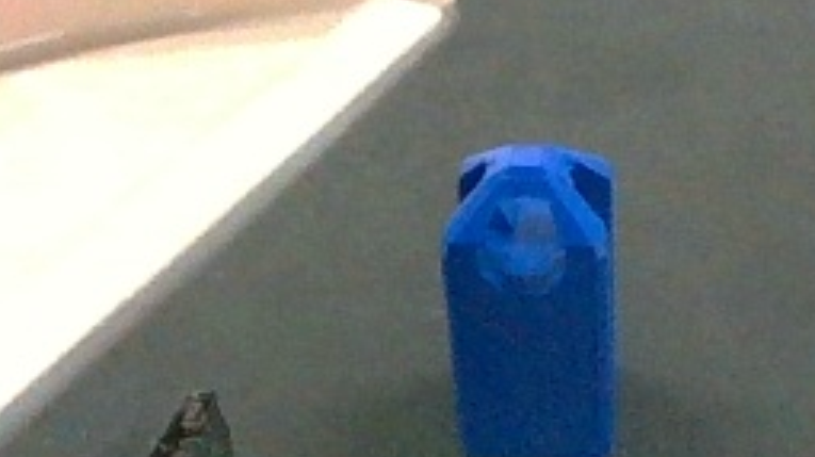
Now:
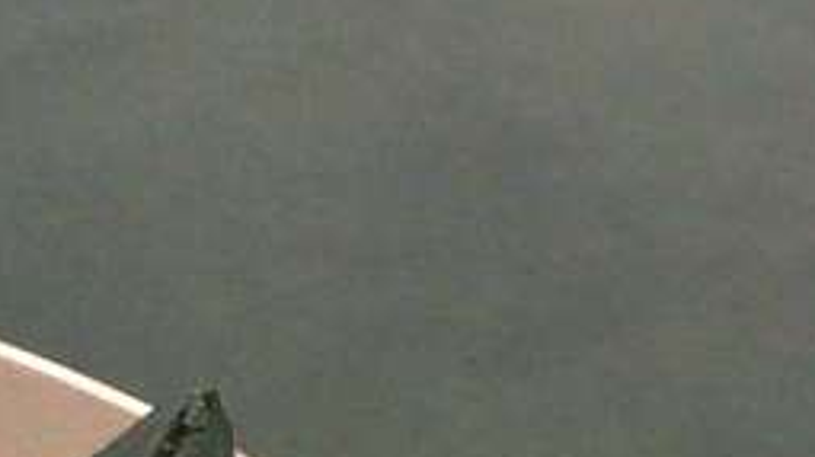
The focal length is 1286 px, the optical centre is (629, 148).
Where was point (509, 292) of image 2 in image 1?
[575, 63]
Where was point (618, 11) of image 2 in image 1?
out of view
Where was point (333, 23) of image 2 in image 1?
out of view
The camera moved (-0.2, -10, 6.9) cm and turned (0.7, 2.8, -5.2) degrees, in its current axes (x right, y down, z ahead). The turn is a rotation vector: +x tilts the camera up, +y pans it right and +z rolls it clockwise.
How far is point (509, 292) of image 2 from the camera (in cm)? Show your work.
Same point in image 1: (575, 63)
Lens distortion: small
Without the rotation = (575, 63) rotated by (-0.7, -2.8, 5.2) degrees = (519, 71)
Parallax in y = 71 - 292 = -221 px
Pixels from centre = 71 - 148 = -77 px
Depth = (focal length · move down - pixels from centre · move ahead) / parallax = (1286 · (-10) - (-77) · 6.9) / (-221) = (-12860 - (-531.3)) / (-221) = -12328.7 / (-221) = 55.8 cm
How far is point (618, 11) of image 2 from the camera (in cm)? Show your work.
Same point in image 1: out of view, so can't triangulate
Estimated depth ≈ 82.8 cm
